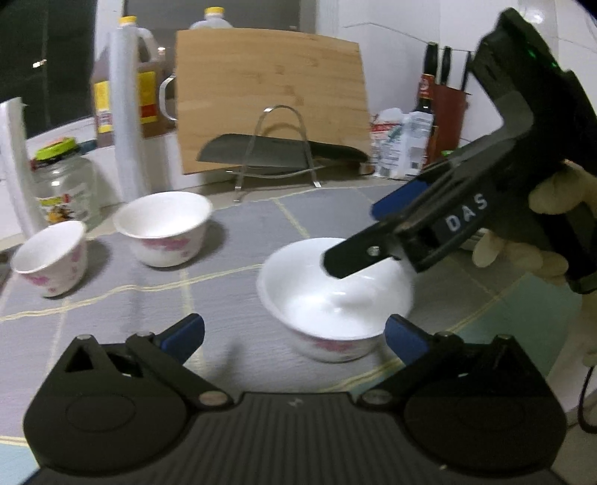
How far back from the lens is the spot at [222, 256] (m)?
Seen from the camera, the spot at [222, 256] lies at a depth of 0.303 metres.

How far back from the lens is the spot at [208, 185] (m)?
Seen from the camera, the spot at [208, 185] lies at a depth of 0.490 metres.

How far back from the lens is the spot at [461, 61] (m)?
Seen from the camera, the spot at [461, 61] lies at a depth of 0.489 metres.

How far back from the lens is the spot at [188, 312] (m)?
Seen from the camera, the spot at [188, 312] lies at a depth of 0.231 metres.

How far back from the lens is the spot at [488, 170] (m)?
Seen from the camera, the spot at [488, 170] lies at a depth of 0.090 metres.

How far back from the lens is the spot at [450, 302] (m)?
Seen from the camera, the spot at [450, 302] lies at a depth of 0.250 metres.

